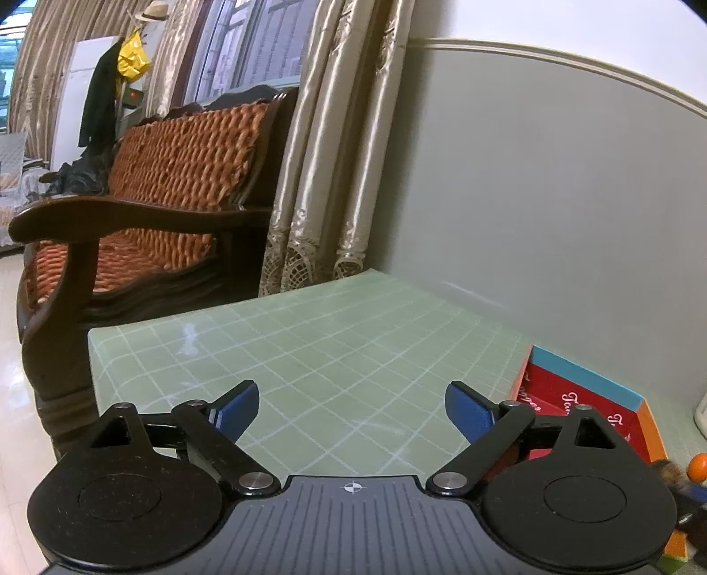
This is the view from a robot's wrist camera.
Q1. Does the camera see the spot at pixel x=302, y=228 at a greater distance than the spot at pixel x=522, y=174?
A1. yep

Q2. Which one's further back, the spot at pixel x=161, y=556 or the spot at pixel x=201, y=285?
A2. the spot at pixel x=201, y=285

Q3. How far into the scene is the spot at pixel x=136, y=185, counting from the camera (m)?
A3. 1.091m

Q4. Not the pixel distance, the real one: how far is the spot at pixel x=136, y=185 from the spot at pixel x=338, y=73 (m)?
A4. 1.043m

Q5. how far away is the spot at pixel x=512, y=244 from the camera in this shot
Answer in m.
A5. 0.542m

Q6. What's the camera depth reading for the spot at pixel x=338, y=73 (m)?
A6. 0.519m

